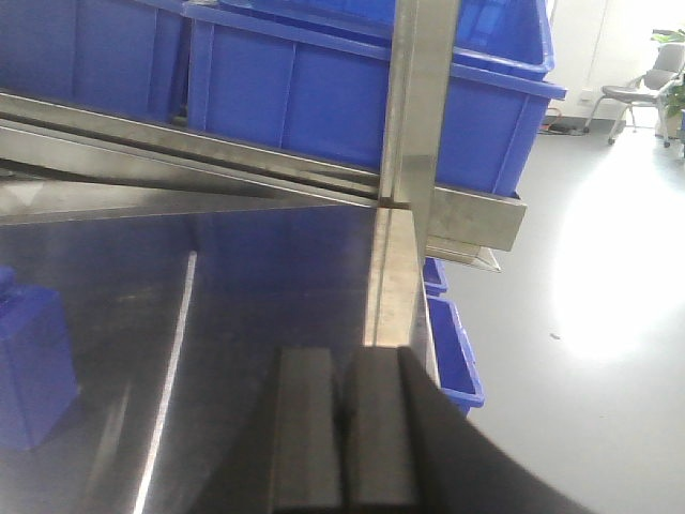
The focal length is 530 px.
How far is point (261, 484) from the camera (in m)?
0.073
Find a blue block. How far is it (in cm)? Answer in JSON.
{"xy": [36, 369], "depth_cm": 26.7}
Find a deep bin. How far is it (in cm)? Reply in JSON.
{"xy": [110, 56], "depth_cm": 70.6}
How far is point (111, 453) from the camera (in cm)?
26.4
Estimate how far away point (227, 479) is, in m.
0.074
